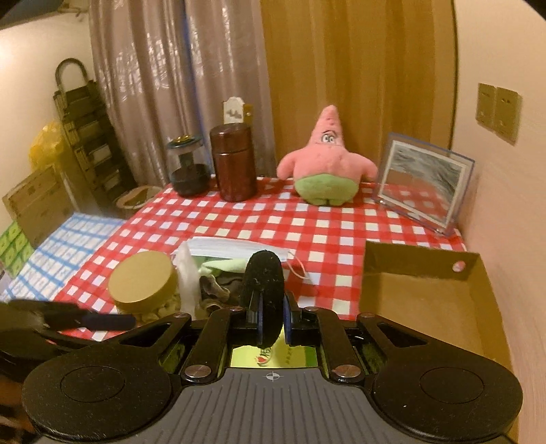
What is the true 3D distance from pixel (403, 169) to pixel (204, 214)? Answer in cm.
Around 48.5cm.
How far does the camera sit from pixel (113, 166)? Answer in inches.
78.0in.
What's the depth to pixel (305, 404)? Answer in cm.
It's 4.4cm away.
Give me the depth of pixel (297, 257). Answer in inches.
18.3in, roughly.
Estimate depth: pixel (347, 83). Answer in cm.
The camera is 53.2cm from pixel (347, 83).
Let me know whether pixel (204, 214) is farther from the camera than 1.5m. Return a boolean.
False
